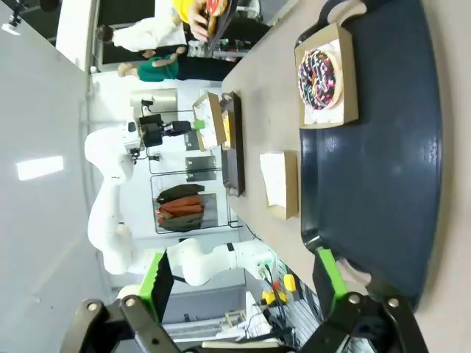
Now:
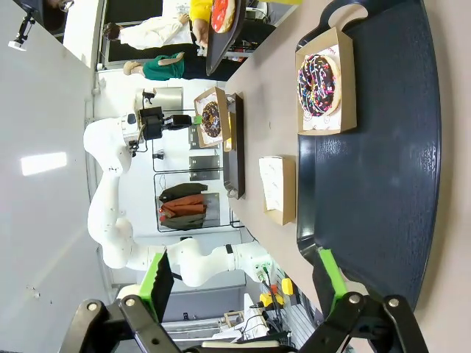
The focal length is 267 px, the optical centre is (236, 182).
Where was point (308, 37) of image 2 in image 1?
[308, 33]
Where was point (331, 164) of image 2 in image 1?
[334, 156]
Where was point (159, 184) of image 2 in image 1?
[156, 186]
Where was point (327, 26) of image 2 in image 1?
[326, 21]
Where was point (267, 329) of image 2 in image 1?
[270, 326]
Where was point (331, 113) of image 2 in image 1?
[332, 106]
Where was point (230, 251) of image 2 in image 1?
[231, 249]
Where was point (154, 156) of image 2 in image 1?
[150, 158]
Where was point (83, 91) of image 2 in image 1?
[78, 95]
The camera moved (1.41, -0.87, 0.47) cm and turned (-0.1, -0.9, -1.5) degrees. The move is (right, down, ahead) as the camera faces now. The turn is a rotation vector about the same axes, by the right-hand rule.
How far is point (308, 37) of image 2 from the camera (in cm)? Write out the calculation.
In image 1: (308, 33)
Lens distortion: too large to triangulate
Estimated depth ≈ 38.8 cm
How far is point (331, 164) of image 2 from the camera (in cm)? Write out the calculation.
In image 1: (334, 156)
Lens distortion: too large to triangulate
Estimated depth ≈ 40.3 cm
